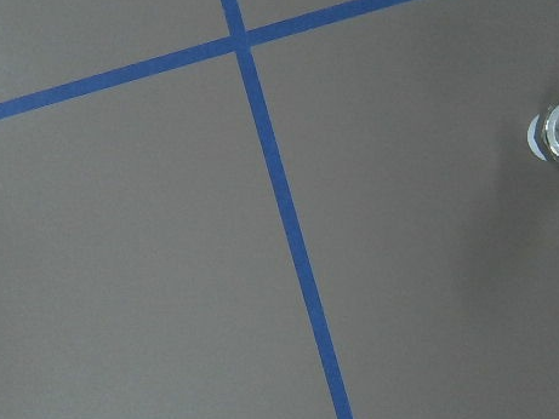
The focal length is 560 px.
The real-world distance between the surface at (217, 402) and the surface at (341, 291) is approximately 11.1 centimetres.
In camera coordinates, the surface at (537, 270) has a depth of 36.4 centimetres.
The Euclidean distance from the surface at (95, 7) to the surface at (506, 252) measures 30.8 centimetres.
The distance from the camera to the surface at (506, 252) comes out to 36.4 centimetres.
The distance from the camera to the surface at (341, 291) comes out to 36.8 centimetres.
